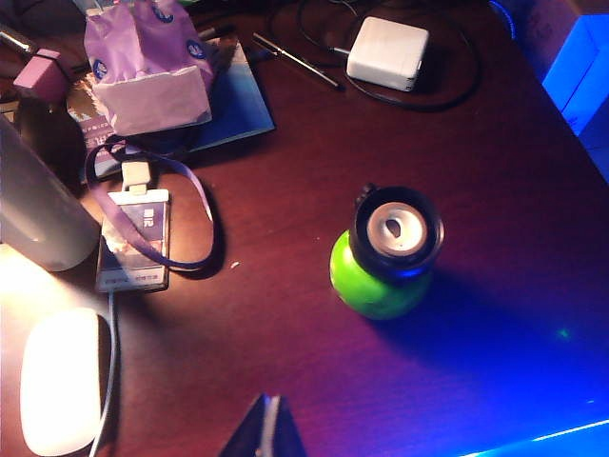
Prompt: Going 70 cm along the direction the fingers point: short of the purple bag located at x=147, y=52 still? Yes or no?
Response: no

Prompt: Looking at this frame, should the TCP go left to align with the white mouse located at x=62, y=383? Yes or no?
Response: yes

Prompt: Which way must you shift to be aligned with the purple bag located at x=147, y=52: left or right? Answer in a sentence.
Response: Measured against the claw, the purple bag located at x=147, y=52 lies left.

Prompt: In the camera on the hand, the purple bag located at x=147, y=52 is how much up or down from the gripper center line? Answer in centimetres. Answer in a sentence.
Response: In the wrist camera image, the vertical offset of the purple bag located at x=147, y=52 from the gripper's pointing line is 2.8 cm up.

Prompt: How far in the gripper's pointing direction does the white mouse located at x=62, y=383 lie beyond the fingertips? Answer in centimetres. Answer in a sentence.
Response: The white mouse located at x=62, y=383 lies ahead of the gripper tips, along the gripper axis, by 17.3 cm.

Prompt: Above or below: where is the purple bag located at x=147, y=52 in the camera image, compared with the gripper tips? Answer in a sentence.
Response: In the camera image, the purple bag located at x=147, y=52 is above the gripper tips.

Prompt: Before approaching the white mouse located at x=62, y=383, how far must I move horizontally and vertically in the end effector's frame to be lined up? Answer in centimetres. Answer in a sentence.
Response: The in-plane displacement from the gripper axis to the white mouse located at x=62, y=383 amounts to 18.9 cm left and 19.1 cm down.

